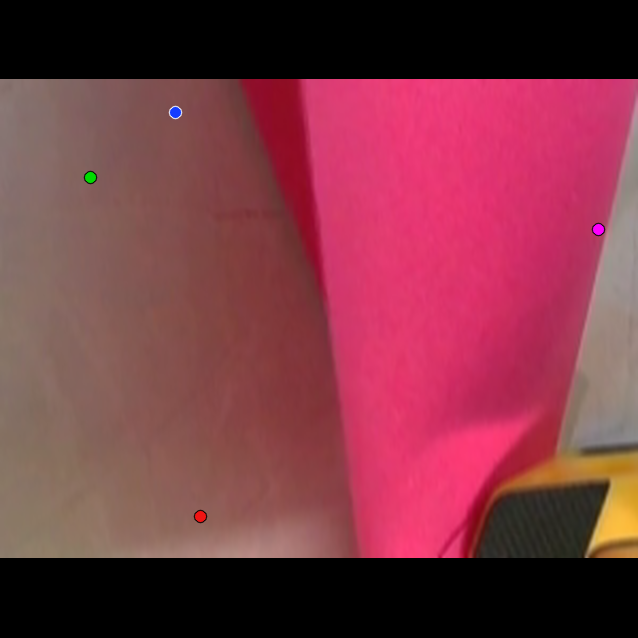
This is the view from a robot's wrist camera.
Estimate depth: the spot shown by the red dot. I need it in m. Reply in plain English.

About 0.100 m.

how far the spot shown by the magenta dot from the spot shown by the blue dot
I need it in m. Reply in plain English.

It comes to 0.079 m.

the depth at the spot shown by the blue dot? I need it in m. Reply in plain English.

0.079 m from the camera.

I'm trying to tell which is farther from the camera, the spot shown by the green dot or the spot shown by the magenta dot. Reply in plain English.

The spot shown by the magenta dot is the farther one.

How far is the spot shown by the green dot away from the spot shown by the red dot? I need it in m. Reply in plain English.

My estimate is 0.043 m.

